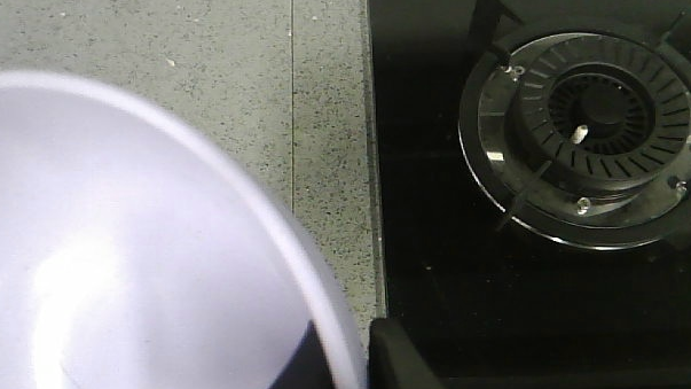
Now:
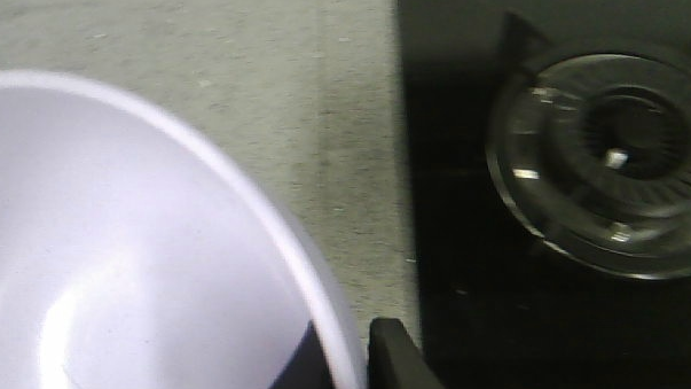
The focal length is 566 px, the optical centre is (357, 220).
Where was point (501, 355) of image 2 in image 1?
[469, 329]
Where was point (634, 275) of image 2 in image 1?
[595, 247]
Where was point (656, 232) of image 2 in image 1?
[617, 205]
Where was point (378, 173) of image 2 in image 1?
[349, 152]
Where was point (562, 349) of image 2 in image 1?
[528, 323]
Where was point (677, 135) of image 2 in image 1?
[642, 112]
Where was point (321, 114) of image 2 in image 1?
[291, 93]
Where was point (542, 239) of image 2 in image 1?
[508, 215]
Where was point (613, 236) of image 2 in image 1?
[577, 210]
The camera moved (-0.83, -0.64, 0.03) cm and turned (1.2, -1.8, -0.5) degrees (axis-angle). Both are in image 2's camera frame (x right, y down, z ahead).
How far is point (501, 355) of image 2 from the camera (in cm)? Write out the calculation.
In image 1: (469, 329)
Lens distortion: small
With the camera's turn undone = (469, 329) rotated by (-1.2, 1.8, 0.5) degrees = (487, 343)
Disparity in x = 487 − 501 = -14 px
Pixels from centre = 487 − 357 = 130 px
Depth = (focal length × move right − pixels from centre × move ahead) ÷ disparity = (566 × (-0.83) − 130 × 0.03) ÷ (-14) = (-469.78 − 3.9) ÷ (-14) = -473.68 ÷ (-14) = 33.8 cm
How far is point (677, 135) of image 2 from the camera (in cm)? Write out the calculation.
In image 1: (642, 112)
Lens distortion: small
With the camera's turn undone = (642, 112) rotated by (-1.2, 1.8, 0.5) degrees = (664, 125)
Disparity in x = 664 − 677 = -13 px
Pixels from centre = 664 − 357 = 307 px
Depth = (focal length × move right − pixels from centre × move ahead) ÷ disparity = (566 × (-0.83) − 307 × 0.03) ÷ (-13) = (-469.78 − 9.21) ÷ (-13) = -478.99 ÷ (-13) = 36.8 cm
